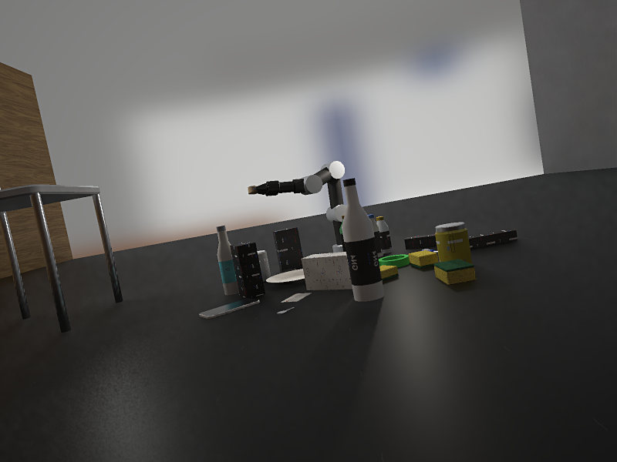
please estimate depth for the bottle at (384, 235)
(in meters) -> 1.77 metres
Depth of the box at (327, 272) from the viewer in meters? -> 1.29 metres
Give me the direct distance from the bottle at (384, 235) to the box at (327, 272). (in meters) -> 0.55 metres
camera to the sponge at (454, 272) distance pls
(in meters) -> 1.10 metres
